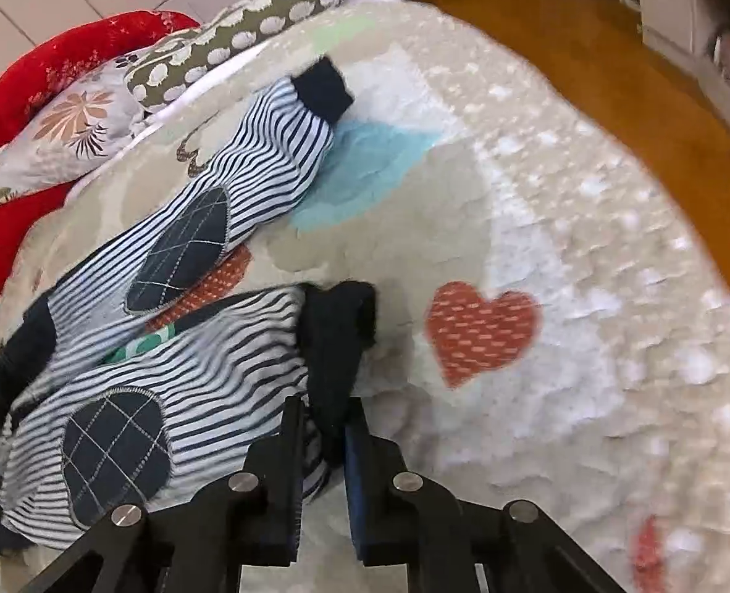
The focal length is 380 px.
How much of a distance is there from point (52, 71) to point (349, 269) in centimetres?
84.0

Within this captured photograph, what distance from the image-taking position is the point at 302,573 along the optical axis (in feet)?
0.358

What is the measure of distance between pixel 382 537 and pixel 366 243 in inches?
5.23

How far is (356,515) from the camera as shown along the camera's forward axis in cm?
7.5

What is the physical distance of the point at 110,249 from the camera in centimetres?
24.8

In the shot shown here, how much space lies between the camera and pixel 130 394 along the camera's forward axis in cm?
16.1

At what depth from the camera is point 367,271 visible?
16.9cm

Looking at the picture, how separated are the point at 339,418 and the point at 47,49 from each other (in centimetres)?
91.0

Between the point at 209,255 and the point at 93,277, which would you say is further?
the point at 93,277

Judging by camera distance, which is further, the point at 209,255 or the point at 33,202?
the point at 33,202

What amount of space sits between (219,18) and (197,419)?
605 mm

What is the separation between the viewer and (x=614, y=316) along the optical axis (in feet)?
0.390

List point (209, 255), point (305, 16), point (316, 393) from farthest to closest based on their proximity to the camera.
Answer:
point (305, 16), point (209, 255), point (316, 393)

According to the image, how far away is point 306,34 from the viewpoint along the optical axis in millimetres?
386

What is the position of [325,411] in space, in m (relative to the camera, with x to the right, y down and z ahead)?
(-0.011, 0.035, 0.111)

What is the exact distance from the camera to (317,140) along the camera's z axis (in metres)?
0.197

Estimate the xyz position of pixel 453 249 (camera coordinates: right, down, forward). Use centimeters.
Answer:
(3.8, -2.0, 15.8)

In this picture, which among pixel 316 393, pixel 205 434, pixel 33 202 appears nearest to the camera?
pixel 316 393

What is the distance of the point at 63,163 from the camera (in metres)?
0.499

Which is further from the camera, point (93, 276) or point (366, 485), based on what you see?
point (93, 276)

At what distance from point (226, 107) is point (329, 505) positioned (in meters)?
0.377

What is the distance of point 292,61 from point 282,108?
0.218 metres

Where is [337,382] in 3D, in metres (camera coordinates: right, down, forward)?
(-0.008, 0.027, 0.116)
